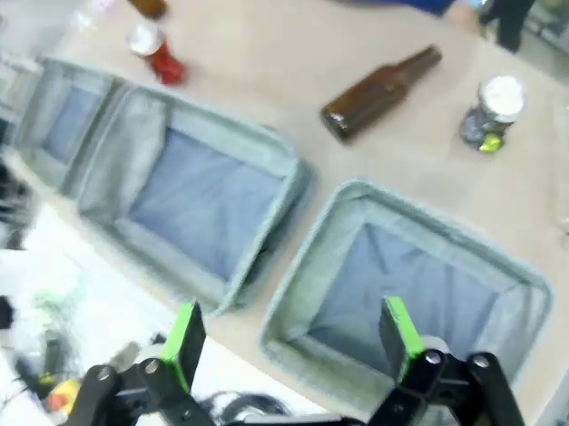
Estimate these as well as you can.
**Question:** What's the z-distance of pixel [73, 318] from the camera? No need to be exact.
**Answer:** 66 cm

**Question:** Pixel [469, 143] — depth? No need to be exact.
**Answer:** 38 cm

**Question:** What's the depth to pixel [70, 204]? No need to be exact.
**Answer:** 52 cm

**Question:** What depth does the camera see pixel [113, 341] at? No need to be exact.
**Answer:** 63 cm

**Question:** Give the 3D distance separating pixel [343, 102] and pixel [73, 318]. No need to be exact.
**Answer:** 77 cm

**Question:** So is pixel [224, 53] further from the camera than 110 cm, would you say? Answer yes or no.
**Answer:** No

